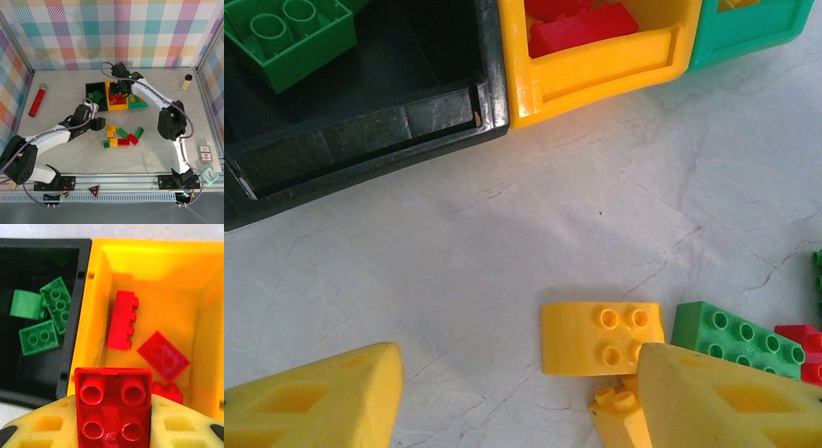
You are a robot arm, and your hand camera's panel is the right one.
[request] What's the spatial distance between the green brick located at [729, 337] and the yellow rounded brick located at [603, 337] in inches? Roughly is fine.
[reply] 3
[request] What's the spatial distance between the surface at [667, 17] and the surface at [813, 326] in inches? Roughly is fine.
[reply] 8
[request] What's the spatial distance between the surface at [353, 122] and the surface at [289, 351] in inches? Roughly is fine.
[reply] 4
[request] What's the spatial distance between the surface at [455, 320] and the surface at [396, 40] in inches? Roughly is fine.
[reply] 6
